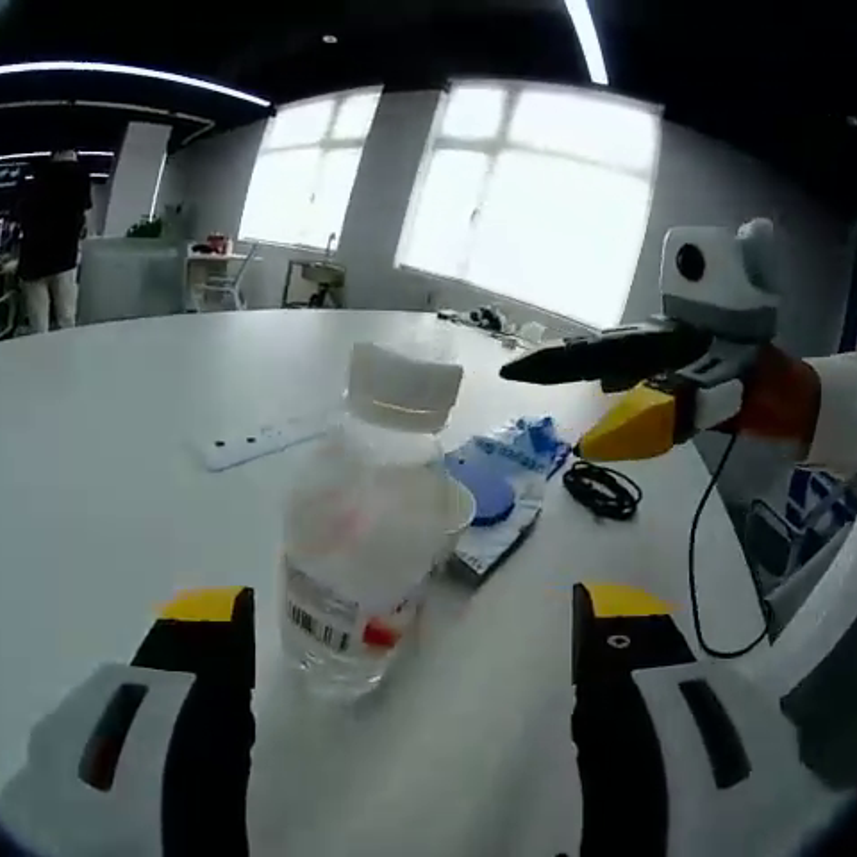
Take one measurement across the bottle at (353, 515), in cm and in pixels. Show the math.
True size ≈ 5.4 cm
Opposite edges: (291, 491), (442, 550)
Apparent size = √((442 − 291)² + (550 − 491)²) = 162 px
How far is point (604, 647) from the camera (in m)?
0.071
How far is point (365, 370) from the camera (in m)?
0.099
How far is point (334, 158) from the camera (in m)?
2.910
